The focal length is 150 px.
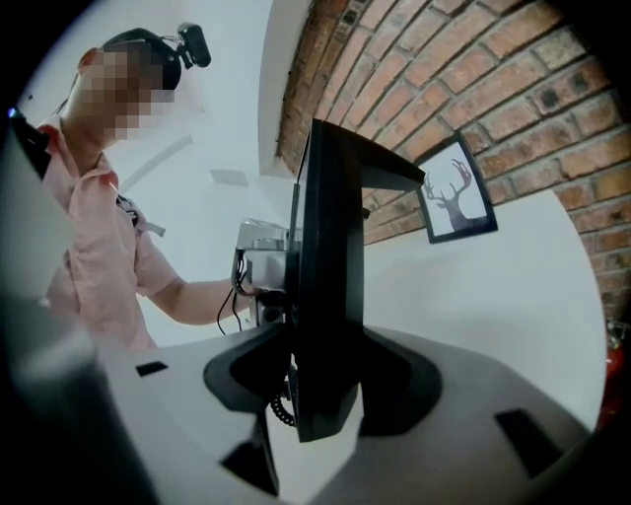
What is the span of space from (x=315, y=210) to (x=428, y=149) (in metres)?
0.369

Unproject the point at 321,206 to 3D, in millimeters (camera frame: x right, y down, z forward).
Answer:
(1, -26, 86)

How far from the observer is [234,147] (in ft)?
2.092

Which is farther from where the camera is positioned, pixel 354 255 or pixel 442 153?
pixel 442 153

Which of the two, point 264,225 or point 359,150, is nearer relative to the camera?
point 359,150

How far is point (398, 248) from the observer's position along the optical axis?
0.477 m

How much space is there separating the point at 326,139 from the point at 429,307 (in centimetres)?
39.0

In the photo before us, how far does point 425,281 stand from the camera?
0.329m

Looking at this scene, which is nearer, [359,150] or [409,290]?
[359,150]

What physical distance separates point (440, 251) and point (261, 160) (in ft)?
2.705

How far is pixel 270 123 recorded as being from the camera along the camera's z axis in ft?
1.580

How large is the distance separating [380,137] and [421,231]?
0.962 feet

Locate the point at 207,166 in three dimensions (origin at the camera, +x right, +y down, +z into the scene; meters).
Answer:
(-0.726, -0.541, 0.747)

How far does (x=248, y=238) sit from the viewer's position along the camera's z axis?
0.172 m

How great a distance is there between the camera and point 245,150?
24.84 inches

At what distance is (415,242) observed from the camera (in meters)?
0.402

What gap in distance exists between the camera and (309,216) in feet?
0.274
